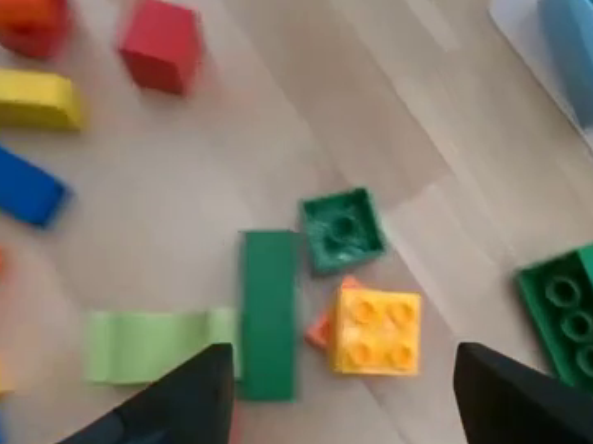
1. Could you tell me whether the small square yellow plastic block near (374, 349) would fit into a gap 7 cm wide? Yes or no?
Yes.
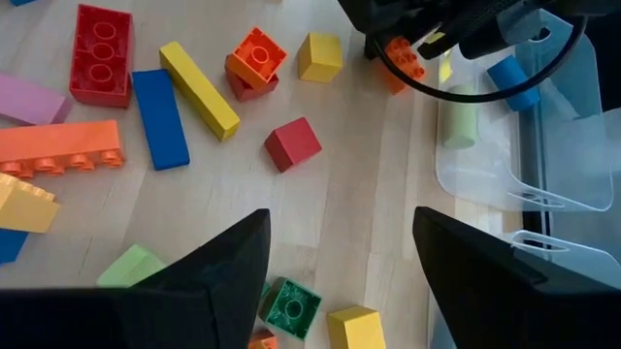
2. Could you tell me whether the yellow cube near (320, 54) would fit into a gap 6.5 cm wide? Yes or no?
Yes.
